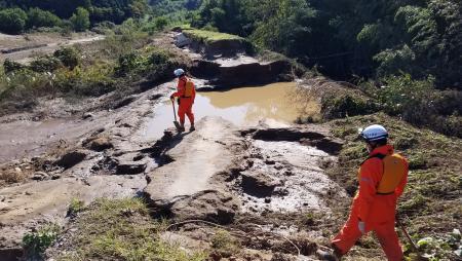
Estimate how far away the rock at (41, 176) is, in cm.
1019.5
